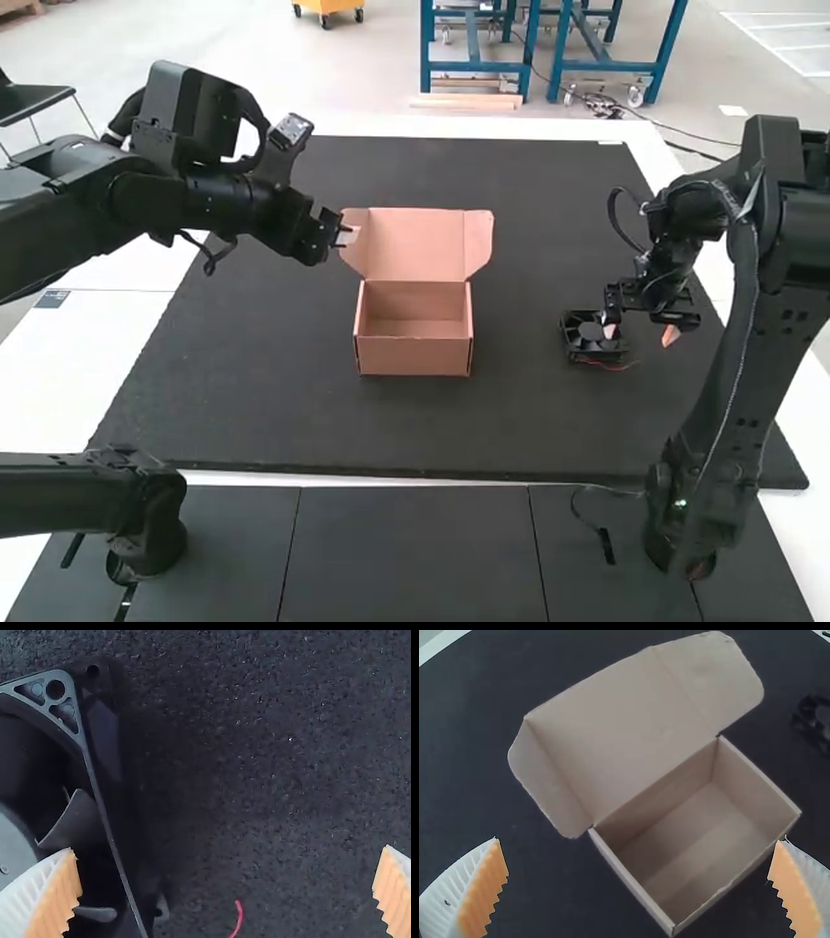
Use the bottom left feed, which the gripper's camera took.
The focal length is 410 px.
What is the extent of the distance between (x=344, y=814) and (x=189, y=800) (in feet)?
0.162

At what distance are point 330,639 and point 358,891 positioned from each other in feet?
0.290

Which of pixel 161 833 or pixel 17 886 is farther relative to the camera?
pixel 161 833

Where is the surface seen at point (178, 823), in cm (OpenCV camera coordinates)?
(-0.8, 1.2, 12.7)

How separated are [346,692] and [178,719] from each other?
0.161ft

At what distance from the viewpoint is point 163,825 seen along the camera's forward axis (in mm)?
128

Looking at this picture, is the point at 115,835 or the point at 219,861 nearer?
the point at 115,835

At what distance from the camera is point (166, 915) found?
0.452 ft

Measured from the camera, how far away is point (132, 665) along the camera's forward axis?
110mm

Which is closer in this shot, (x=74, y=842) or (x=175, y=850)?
(x=74, y=842)

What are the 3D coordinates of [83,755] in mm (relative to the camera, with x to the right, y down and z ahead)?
(-27, -6, 87)

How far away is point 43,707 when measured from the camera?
3.22 inches

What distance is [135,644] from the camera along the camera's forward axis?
10.8 centimetres

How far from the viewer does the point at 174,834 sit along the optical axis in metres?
0.129

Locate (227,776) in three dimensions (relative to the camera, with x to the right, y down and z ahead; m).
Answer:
(0.006, -0.002, 0.121)

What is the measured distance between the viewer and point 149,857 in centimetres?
13.1

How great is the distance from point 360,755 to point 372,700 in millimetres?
17

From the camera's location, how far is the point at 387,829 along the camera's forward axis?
126 mm

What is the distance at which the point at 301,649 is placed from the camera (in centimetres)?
10.7

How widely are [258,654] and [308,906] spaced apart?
3.48 inches

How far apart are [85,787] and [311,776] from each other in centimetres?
6.6
